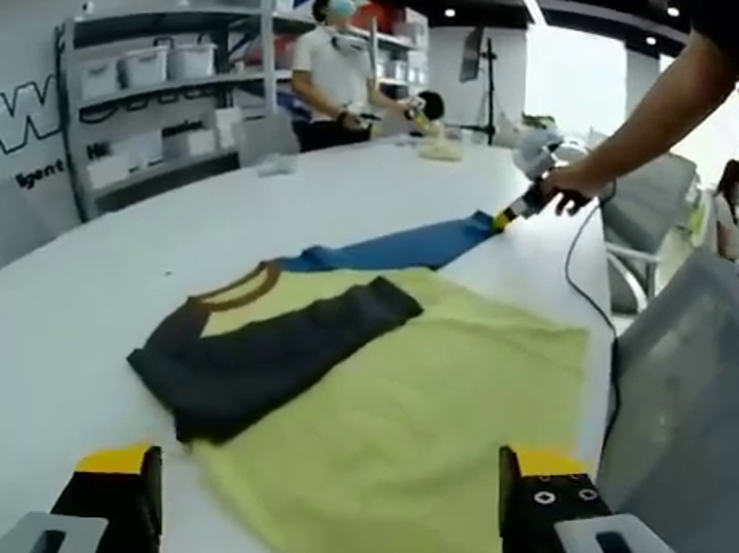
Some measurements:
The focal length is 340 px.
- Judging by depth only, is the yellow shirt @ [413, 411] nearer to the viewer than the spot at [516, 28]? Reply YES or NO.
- YES
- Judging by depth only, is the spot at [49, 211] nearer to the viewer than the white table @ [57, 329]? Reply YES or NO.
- NO
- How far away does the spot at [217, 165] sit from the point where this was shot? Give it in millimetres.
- 2624 millimetres, roughly.
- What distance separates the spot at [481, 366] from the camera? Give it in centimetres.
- Looks like 30.9 centimetres.
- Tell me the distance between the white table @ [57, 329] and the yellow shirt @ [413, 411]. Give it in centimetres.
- Close to 48.1 centimetres.
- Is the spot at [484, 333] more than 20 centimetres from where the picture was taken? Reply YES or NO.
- YES
